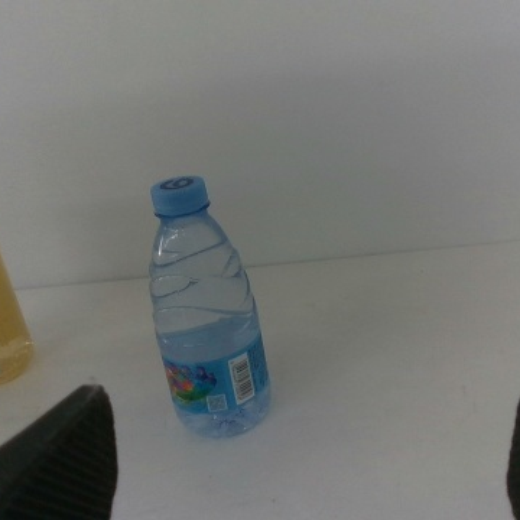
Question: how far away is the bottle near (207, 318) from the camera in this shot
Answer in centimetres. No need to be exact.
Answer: 38 centimetres

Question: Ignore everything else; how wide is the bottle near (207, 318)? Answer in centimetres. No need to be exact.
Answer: 6 centimetres

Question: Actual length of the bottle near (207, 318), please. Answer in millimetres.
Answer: 166 millimetres

